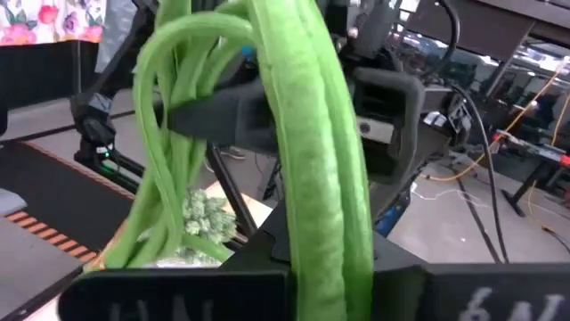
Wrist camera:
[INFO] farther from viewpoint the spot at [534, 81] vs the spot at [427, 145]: spot at [534, 81]
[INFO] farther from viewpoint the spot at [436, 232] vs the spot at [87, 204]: spot at [436, 232]
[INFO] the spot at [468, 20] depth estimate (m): 3.44
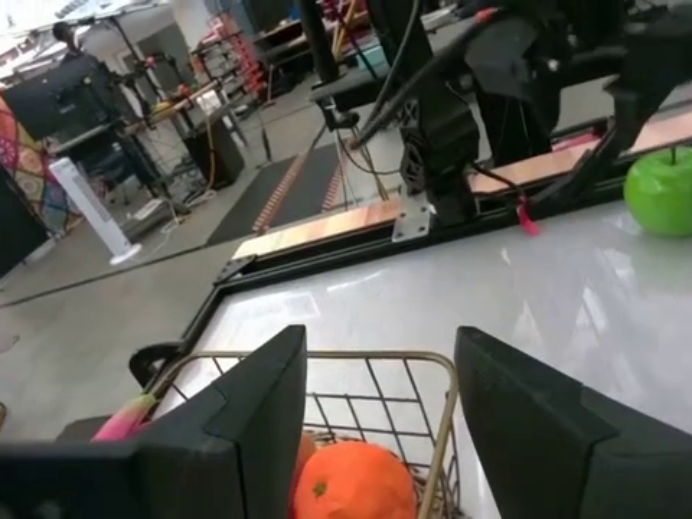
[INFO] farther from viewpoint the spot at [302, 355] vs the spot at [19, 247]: spot at [19, 247]
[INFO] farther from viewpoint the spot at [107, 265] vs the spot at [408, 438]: spot at [107, 265]
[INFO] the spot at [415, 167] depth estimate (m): 0.56
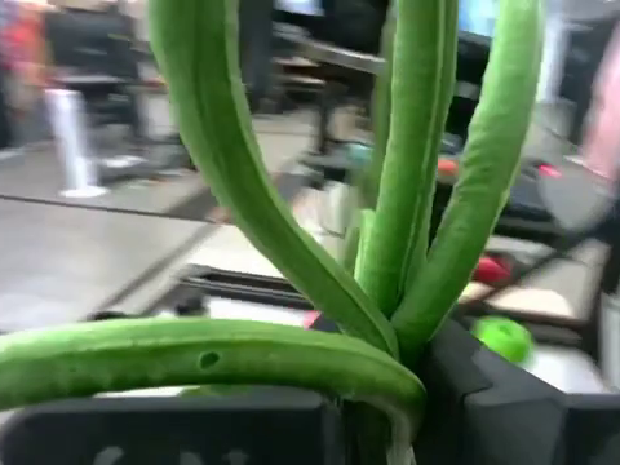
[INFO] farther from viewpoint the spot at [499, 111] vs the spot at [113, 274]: spot at [113, 274]
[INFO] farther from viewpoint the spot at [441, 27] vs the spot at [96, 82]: spot at [96, 82]
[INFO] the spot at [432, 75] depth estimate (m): 0.08
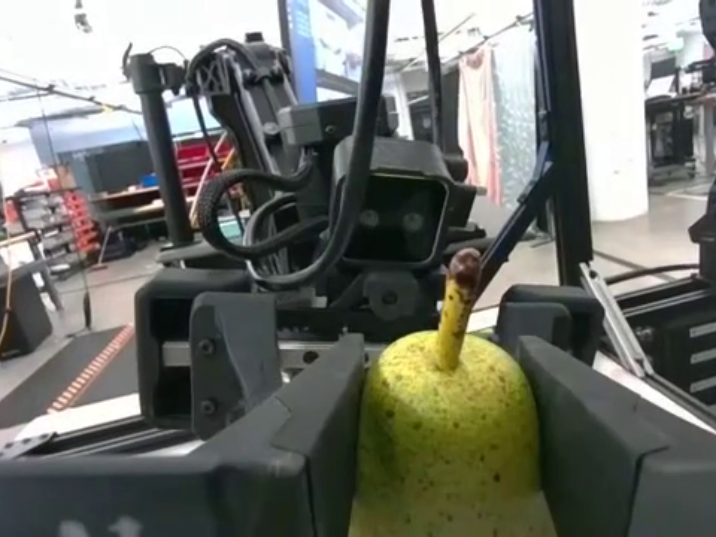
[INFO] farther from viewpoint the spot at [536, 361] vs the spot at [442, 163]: spot at [442, 163]
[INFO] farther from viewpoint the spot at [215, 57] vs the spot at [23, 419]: spot at [23, 419]
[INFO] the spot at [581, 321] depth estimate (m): 0.20
